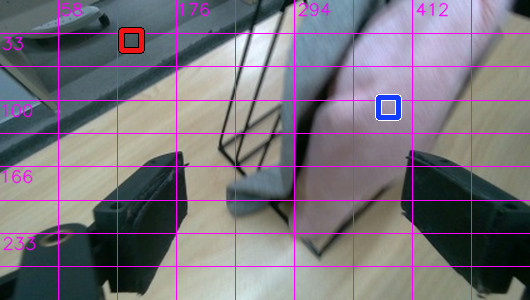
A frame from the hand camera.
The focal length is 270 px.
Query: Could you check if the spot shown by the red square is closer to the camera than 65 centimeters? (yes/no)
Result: no
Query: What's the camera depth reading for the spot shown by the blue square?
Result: 12.5 centimeters
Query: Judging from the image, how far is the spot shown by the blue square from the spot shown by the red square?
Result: 160.5 centimeters
